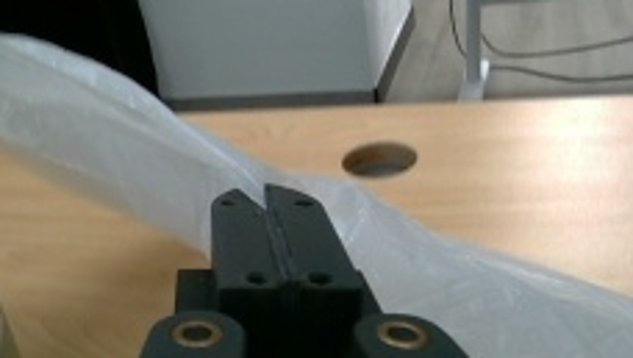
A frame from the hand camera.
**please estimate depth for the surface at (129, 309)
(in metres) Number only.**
0.317

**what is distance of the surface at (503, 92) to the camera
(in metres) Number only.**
1.882

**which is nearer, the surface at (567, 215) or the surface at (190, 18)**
surface at (567, 215)

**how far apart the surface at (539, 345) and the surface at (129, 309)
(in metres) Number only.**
0.199

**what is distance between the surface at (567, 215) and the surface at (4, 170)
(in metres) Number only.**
0.434

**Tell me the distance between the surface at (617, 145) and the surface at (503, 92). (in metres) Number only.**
1.544

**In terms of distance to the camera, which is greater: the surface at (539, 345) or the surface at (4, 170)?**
surface at (4, 170)

